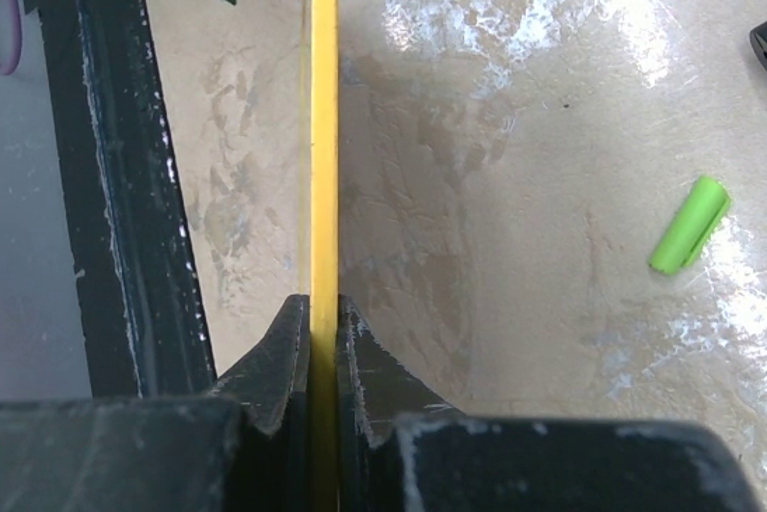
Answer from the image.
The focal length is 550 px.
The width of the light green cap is 16 mm.
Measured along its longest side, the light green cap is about 42 mm.
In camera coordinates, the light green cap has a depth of 223 mm.
